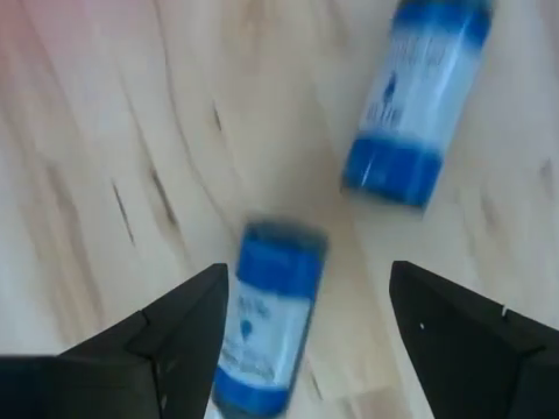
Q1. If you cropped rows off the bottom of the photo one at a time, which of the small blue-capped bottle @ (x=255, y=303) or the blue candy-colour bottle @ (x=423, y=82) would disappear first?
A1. The small blue-capped bottle

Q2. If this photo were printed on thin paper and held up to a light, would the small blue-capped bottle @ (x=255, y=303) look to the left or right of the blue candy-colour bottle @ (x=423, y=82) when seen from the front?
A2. Left

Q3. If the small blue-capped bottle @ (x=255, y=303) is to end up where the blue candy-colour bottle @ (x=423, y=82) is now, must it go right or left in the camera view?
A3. Right

